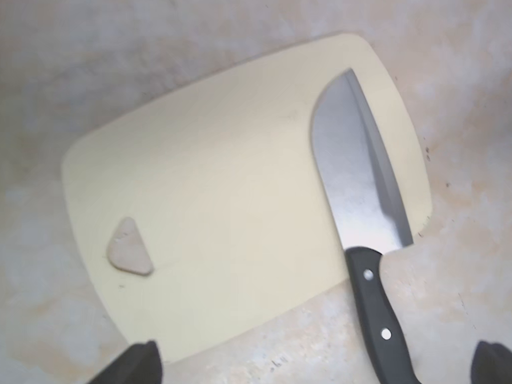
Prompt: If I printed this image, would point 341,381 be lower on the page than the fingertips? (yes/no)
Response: Yes.

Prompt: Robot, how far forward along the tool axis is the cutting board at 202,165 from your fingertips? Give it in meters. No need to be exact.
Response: That'd be 0.18 meters.

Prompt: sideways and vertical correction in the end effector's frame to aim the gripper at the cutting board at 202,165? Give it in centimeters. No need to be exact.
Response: It's 8 centimeters to the left and 4 centimeters down.

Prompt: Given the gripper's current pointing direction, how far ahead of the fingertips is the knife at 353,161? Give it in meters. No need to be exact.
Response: Still 0.20 meters.

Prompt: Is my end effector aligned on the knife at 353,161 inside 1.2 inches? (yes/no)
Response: no

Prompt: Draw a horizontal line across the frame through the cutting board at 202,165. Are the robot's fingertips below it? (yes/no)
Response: Yes.

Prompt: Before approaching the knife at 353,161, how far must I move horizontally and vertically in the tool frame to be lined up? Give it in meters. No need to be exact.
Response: The alignment correction needed for the knife at 353,161 in the end effector's frame is 0.04 meters to the right and 0.05 meters down.

